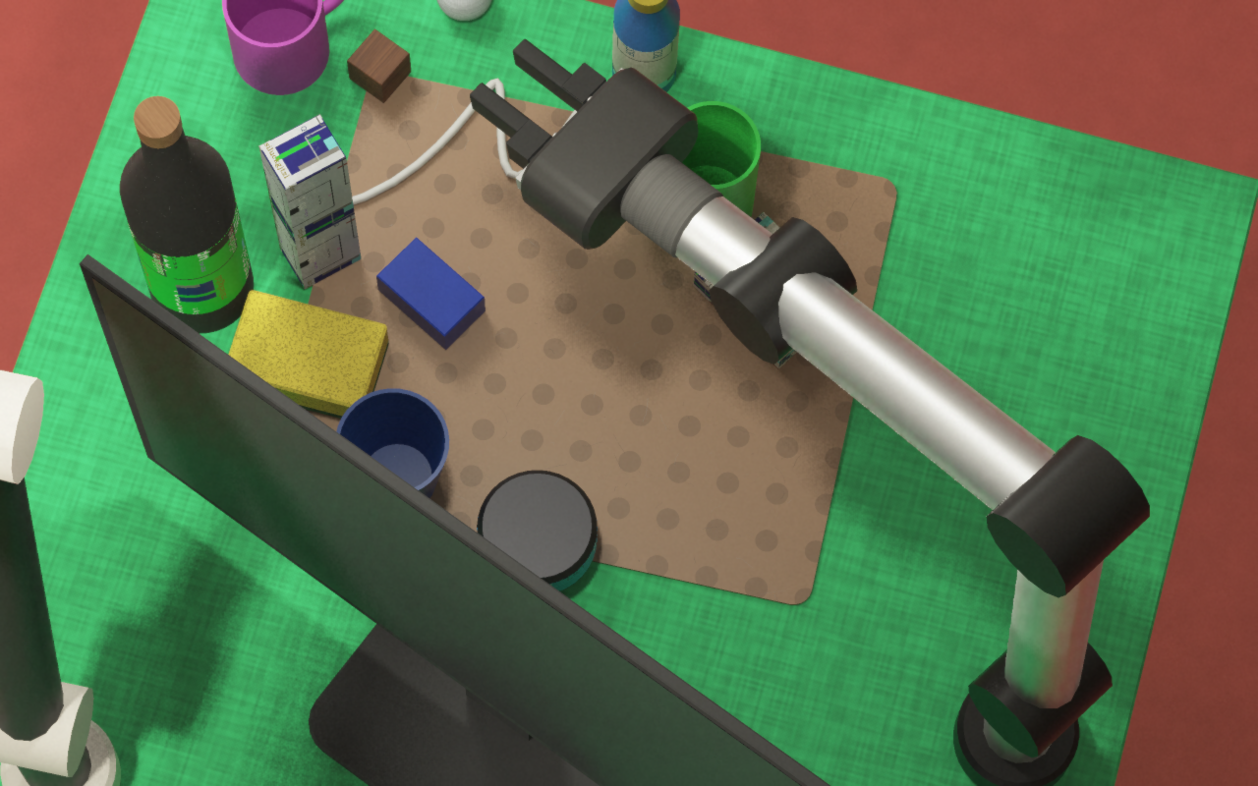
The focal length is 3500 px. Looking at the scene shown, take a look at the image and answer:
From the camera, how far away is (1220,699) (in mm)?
3308

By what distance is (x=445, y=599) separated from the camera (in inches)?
86.41

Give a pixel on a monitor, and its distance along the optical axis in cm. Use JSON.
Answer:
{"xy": [431, 591], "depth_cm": 220.2}

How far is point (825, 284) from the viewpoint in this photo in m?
2.208

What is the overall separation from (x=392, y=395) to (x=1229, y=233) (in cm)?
63.7

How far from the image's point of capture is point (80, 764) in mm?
2360

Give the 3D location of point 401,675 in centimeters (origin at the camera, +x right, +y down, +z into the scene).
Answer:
(-16.0, 19.8, 245.5)

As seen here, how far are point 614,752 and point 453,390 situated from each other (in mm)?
391

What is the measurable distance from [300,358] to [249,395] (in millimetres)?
421

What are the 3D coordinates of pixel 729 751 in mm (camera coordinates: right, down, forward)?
(59, 209, 2040)

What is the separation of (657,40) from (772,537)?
36.7cm

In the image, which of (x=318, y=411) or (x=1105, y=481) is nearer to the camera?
(x=1105, y=481)

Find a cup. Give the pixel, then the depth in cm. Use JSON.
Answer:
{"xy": [400, 434], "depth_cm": 250.2}

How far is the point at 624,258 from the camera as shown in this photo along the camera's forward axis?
101.22 inches

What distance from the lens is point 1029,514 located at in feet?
6.593

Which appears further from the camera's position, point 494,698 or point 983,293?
point 983,293

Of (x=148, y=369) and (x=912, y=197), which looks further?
(x=912, y=197)

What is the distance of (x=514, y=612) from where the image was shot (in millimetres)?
2103

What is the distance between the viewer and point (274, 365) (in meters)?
2.501
